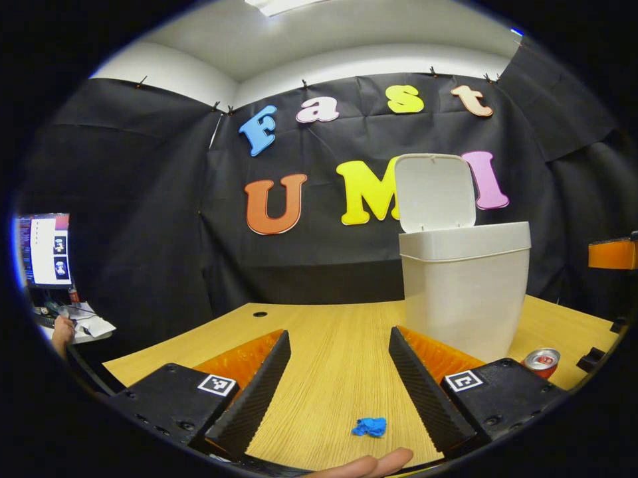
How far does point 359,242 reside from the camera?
2.393 feet

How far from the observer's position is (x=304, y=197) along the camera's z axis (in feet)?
2.691

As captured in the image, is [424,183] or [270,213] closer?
[424,183]

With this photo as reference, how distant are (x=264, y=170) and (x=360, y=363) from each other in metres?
0.888

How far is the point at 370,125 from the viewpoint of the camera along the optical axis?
2.546ft

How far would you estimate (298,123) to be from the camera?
0.849 meters

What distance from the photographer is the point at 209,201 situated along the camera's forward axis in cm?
88.3

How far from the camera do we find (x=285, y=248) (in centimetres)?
80.7

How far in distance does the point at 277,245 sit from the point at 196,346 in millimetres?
525

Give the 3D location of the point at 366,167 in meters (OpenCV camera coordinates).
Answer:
(0.177, -0.314, 0.759)

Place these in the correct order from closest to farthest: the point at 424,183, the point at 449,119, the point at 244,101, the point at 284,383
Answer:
the point at 284,383 → the point at 424,183 → the point at 449,119 → the point at 244,101

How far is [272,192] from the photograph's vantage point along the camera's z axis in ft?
2.830

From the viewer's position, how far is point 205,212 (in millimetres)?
878

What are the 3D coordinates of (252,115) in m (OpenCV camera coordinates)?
(-0.370, -0.746, 0.910)

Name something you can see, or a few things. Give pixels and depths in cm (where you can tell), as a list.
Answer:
- wooden desk [329,332]: 48.2 cm
- white garbage bin [464,292]: 19.9 cm
- red pop can [541,362]
- monitor [44,249]

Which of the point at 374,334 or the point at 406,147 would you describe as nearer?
the point at 374,334

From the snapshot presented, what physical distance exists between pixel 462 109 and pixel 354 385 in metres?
1.192

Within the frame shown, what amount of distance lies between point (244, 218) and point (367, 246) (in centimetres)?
53.4
